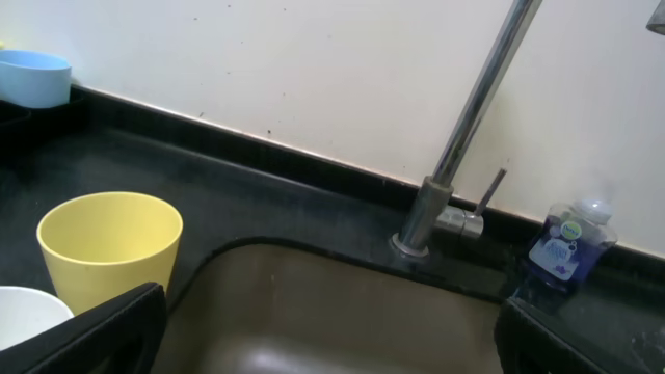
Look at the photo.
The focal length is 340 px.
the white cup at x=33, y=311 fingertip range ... 20.8 cm
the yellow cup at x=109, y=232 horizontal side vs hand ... Left
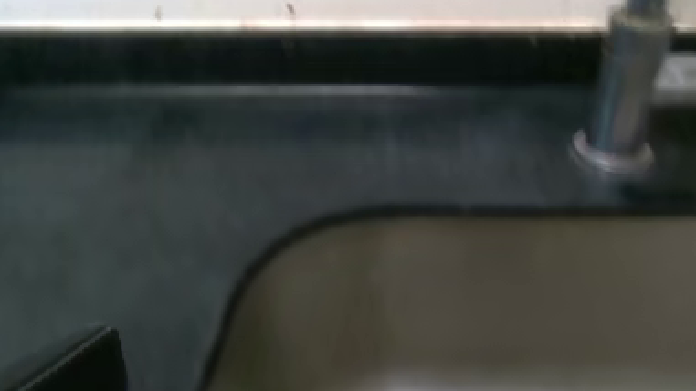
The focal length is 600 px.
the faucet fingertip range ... 31.8 cm
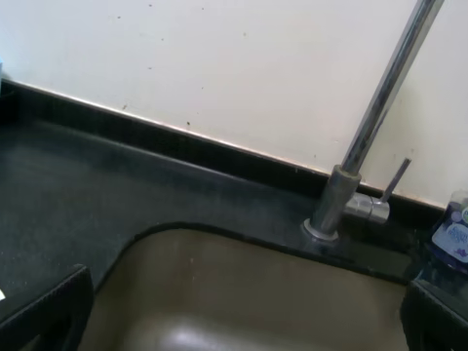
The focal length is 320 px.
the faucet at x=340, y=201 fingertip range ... 34.8 cm
